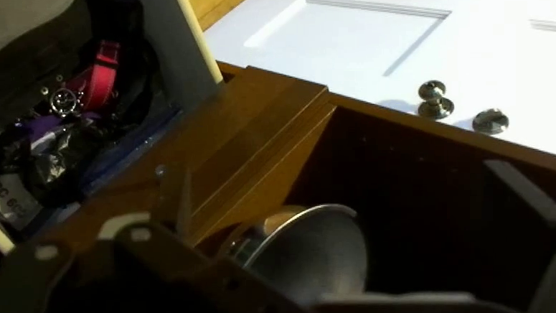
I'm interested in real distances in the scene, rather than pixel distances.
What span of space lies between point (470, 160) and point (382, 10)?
45.54 inches

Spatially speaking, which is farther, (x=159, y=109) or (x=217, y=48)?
(x=217, y=48)

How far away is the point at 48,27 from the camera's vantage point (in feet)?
1.720

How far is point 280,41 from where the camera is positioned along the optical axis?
158.2 cm

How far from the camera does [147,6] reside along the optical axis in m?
0.599

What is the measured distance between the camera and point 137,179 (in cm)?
51.8

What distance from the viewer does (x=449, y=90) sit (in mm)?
1158

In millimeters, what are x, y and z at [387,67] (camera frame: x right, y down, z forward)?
(265, -220, 1307)

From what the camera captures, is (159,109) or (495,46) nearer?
(159,109)

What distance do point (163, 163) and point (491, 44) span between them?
3.152ft

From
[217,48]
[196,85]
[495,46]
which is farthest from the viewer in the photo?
[217,48]

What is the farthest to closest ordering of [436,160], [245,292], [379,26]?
[379,26], [436,160], [245,292]

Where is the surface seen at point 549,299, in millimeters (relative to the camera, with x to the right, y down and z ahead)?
(45, 23, 93)

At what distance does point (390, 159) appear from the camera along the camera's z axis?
0.521 metres

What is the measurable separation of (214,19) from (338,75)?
65.1 cm

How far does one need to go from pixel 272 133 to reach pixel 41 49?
0.861 ft

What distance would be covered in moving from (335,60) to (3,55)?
3.326ft

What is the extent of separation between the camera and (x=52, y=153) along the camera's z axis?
591mm

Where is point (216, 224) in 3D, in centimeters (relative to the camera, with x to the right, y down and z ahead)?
(-5.5, 5.9, 46.3)

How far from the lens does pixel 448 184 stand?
19.12 inches

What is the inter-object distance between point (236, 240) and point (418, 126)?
18.7 centimetres

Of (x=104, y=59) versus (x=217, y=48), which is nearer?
(x=104, y=59)

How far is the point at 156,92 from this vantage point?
70.8 cm
